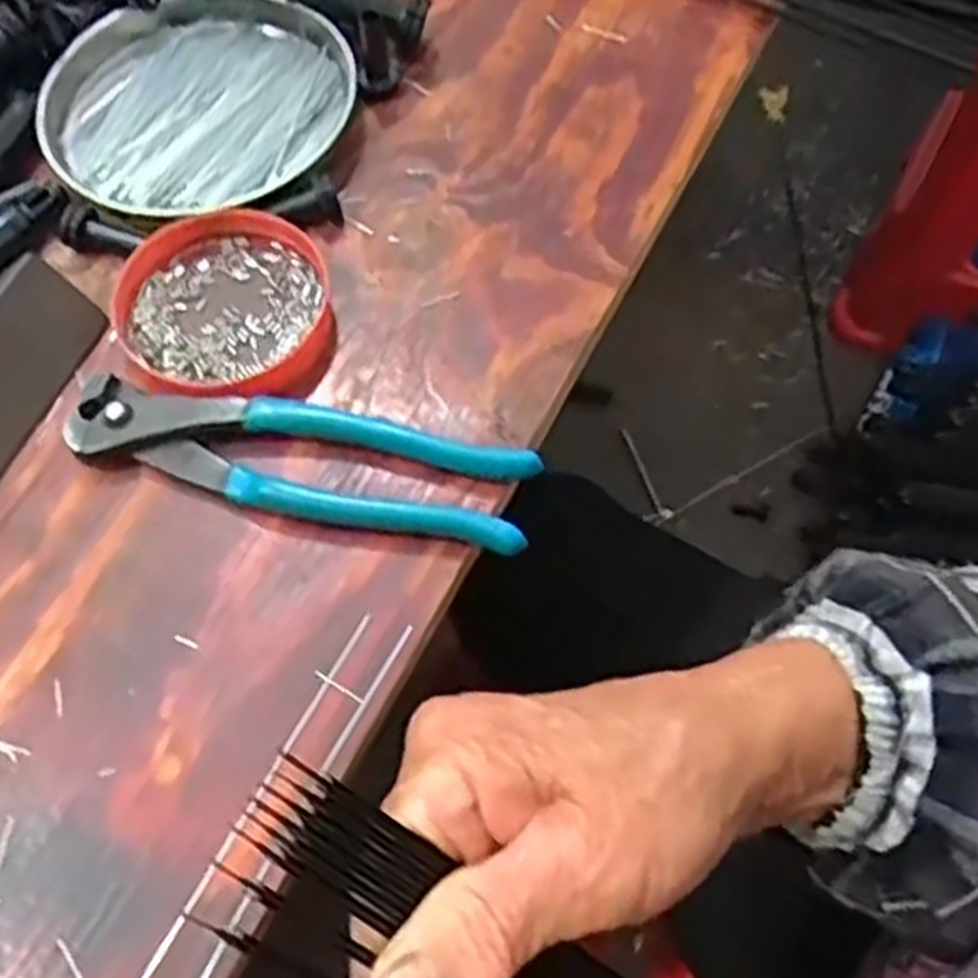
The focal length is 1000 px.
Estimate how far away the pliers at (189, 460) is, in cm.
34.6
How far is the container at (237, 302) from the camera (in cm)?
38.4
